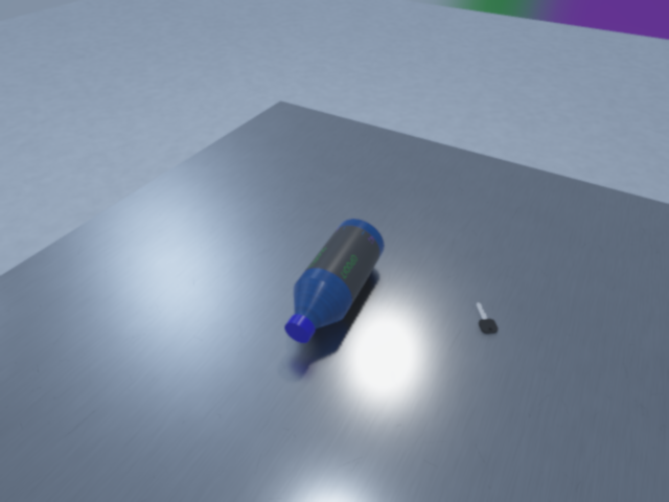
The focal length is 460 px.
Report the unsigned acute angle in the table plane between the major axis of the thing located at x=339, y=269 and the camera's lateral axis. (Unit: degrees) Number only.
64

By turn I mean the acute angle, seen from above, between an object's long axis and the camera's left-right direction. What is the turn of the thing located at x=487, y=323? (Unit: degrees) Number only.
84

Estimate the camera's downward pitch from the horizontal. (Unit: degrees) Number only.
42

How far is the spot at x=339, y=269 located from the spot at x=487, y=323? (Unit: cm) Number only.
19

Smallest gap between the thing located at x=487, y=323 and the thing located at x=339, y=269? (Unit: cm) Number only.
13

